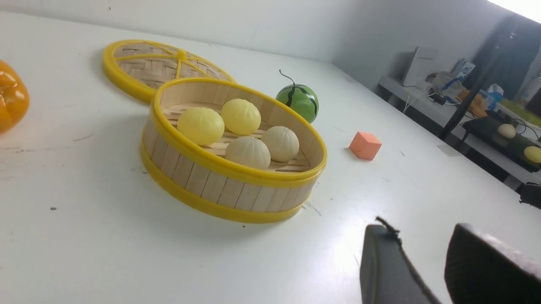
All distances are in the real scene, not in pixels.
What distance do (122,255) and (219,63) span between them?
556 millimetres

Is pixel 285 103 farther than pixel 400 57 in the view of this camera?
No

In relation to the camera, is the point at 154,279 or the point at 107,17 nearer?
the point at 154,279

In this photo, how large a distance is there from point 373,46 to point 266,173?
106.2 centimetres

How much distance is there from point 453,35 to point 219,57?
1203mm

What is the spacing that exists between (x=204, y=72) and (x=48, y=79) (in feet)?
0.75

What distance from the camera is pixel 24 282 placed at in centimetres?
27.4

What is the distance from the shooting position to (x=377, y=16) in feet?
3.98

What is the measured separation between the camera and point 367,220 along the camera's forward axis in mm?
519

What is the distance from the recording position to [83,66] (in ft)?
1.84

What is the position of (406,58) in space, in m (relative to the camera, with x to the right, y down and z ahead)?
(0.525, -0.385, 1.504)

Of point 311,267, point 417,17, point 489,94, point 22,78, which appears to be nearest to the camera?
point 311,267

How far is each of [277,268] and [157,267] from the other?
11.7 centimetres

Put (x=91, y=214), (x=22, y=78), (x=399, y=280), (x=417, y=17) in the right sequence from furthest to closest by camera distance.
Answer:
1. (x=417, y=17)
2. (x=22, y=78)
3. (x=91, y=214)
4. (x=399, y=280)

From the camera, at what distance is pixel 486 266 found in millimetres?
94

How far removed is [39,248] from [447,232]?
1.735 feet

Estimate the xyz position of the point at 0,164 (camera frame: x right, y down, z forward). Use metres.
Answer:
(-0.250, 0.007, 0.352)

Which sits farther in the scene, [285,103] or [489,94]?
[489,94]

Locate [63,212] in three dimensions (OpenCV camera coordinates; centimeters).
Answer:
(-18.4, 4.9, 33.7)

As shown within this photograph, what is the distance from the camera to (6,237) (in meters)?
0.30

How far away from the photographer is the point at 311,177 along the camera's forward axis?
0.43m

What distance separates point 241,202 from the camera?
15.83 inches

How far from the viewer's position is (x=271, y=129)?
498 mm
